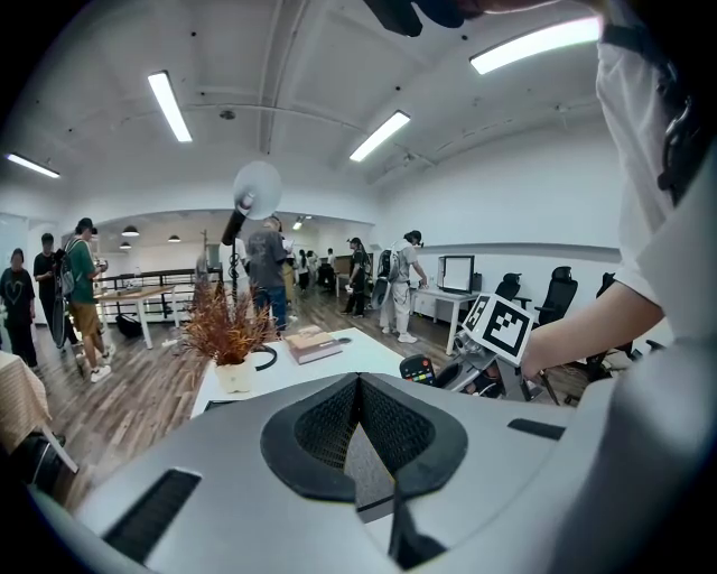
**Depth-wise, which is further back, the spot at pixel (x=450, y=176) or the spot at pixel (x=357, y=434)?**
spot at pixel (x=450, y=176)

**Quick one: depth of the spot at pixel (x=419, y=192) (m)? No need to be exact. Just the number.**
3.1

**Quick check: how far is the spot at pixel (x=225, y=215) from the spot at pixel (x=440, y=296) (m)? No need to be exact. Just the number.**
6.3

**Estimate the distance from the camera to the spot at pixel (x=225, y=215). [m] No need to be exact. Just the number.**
4.4

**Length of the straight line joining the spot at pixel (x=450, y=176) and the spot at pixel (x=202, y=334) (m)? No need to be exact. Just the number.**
3.6

